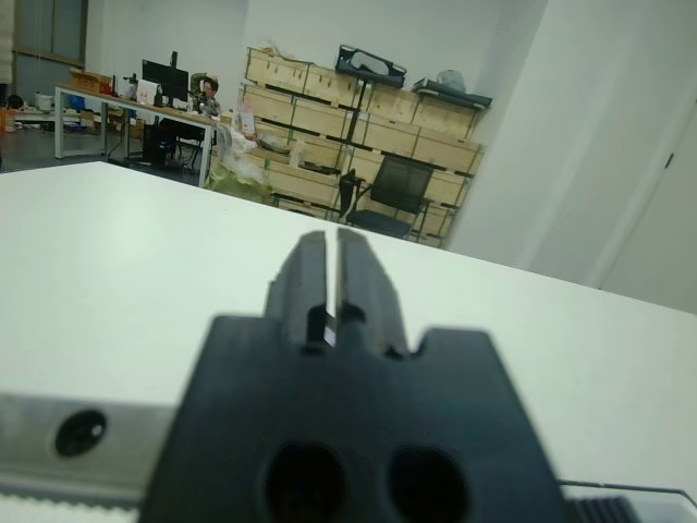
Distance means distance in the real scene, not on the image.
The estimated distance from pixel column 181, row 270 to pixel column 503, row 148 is 277.3 cm.
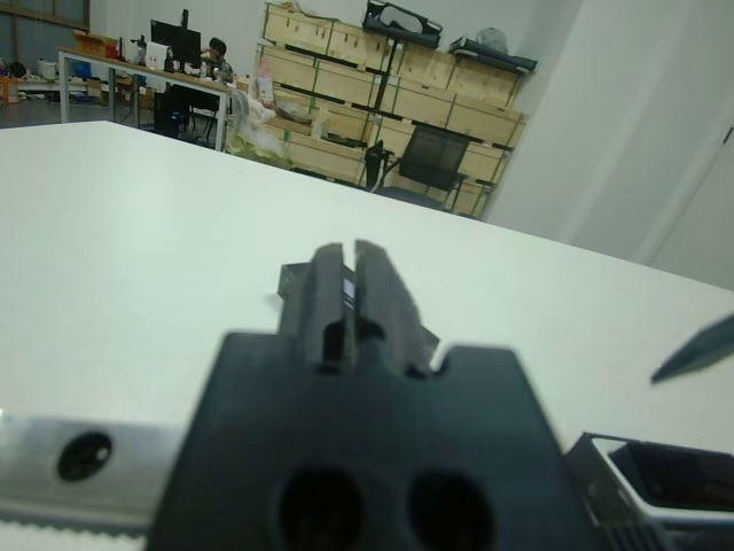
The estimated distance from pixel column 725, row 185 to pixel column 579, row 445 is 322.4 cm.
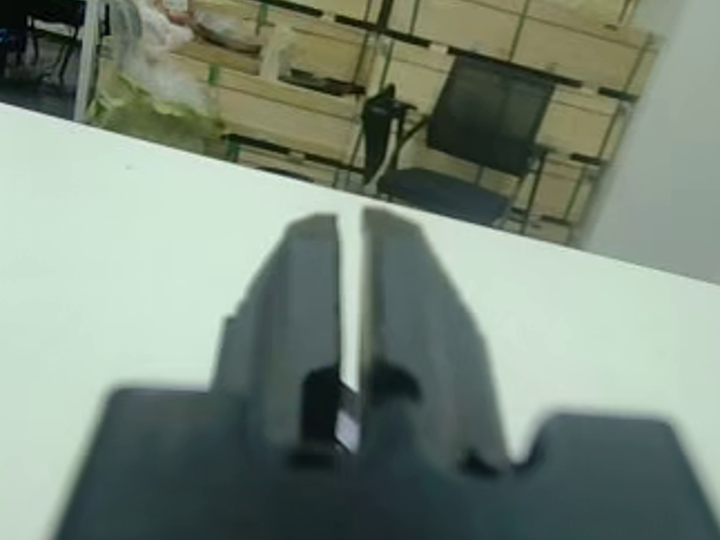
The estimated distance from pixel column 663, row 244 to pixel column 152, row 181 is 269.7 cm.
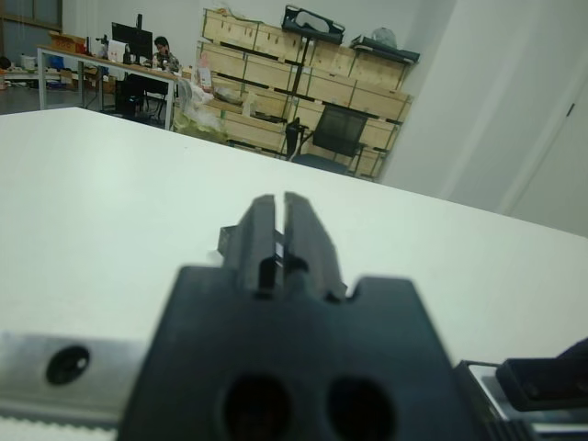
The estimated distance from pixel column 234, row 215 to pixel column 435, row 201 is 54.8 cm.
